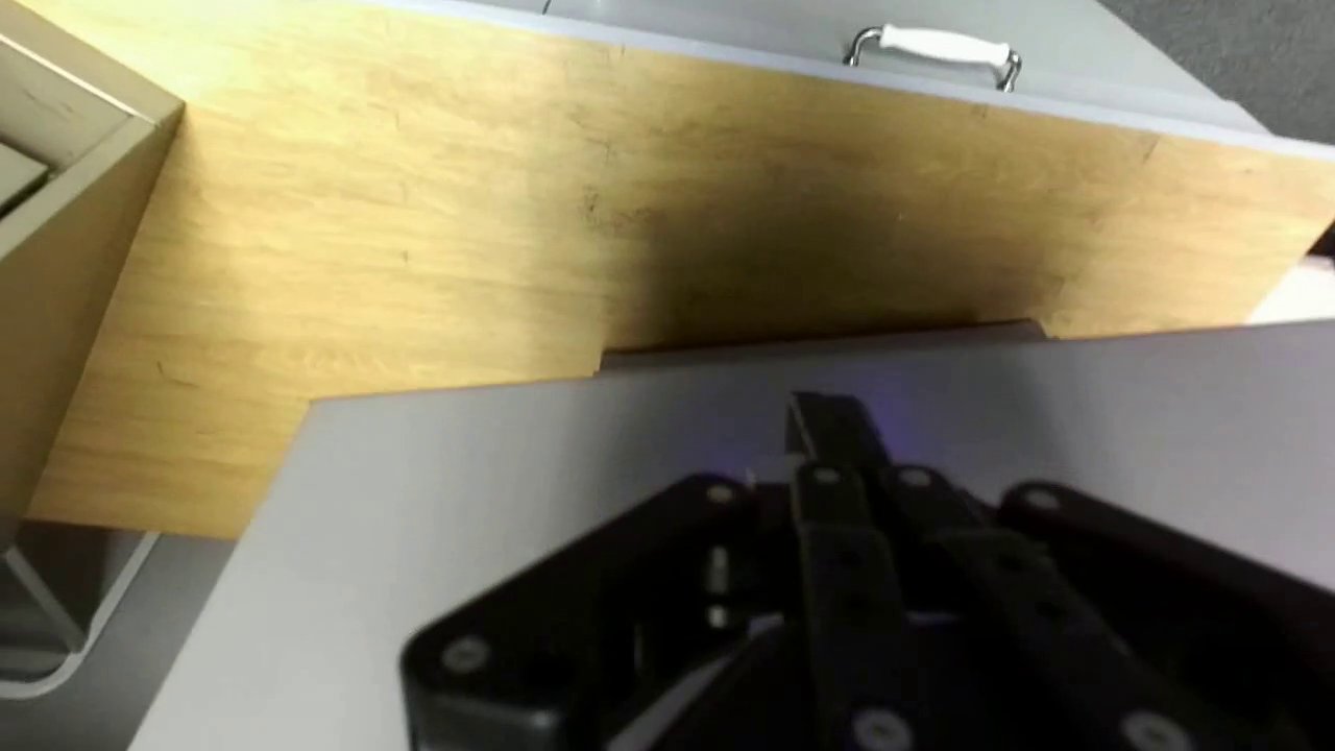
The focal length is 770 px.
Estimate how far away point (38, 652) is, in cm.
108.5
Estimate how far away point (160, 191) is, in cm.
57.3
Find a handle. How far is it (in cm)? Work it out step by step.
Location: (944, 46)
Opposite edges: (852, 40), (1020, 69)
Size in the image = sqrt((1020 - 852)^2 + (69 - 40)^2) = 170 px
Physical size ≈ 13.9 cm
Distance = focal length * physical size / size in the image = 770 * 13.9 / 170 = 63.0 cm
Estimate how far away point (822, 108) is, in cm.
52.6
